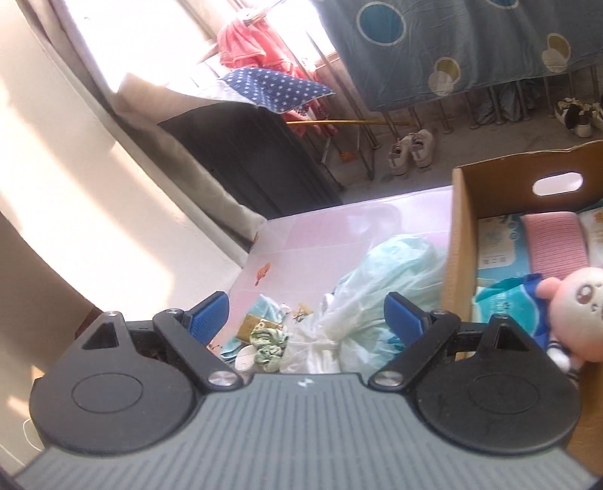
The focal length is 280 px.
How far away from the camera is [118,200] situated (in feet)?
1.577

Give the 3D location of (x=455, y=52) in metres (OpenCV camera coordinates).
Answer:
(0.632, -0.755, 0.886)

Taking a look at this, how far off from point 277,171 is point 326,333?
0.677m

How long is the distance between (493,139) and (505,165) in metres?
1.031

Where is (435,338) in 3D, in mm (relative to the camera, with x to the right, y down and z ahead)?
(38, 32, 72)

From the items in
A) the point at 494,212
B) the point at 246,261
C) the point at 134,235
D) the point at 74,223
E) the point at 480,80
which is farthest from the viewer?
the point at 480,80

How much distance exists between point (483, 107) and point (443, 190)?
1.016 metres

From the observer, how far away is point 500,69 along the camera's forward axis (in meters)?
0.825

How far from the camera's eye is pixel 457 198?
27.8 cm

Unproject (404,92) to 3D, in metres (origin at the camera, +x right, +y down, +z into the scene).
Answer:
(0.469, -0.653, 1.157)

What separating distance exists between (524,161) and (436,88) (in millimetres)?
1048

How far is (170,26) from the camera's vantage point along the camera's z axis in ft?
4.008

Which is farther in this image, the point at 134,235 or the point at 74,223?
the point at 134,235

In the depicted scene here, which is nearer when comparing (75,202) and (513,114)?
(75,202)

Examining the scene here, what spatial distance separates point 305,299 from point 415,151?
982 millimetres

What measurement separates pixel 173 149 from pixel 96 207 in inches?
8.87

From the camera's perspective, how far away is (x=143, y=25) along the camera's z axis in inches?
42.55

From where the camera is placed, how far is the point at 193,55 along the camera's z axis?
131.5cm

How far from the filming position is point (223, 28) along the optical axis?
1.225 m

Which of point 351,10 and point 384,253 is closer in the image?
point 384,253

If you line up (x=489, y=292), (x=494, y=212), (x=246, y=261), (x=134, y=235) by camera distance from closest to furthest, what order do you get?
(x=489, y=292) → (x=494, y=212) → (x=134, y=235) → (x=246, y=261)

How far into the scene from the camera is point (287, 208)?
91.8 cm

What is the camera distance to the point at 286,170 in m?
0.917
